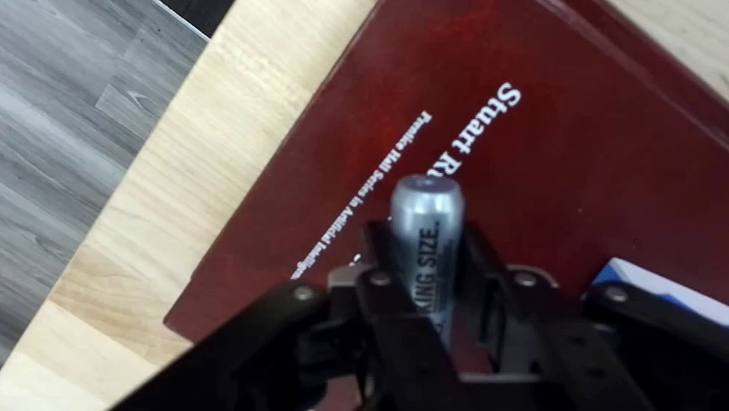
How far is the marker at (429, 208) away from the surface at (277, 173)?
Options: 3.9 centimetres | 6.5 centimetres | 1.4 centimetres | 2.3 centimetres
6.5 centimetres
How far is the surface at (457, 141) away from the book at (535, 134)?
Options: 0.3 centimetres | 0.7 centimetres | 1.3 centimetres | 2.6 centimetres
2.6 centimetres
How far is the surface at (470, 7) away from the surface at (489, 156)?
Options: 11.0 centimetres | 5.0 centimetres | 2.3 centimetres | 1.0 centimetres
5.0 centimetres
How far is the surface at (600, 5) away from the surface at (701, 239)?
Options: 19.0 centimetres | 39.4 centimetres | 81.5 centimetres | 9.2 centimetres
9.2 centimetres
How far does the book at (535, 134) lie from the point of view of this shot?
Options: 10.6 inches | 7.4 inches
7.4 inches
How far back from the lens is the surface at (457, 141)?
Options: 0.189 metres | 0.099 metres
0.189 metres
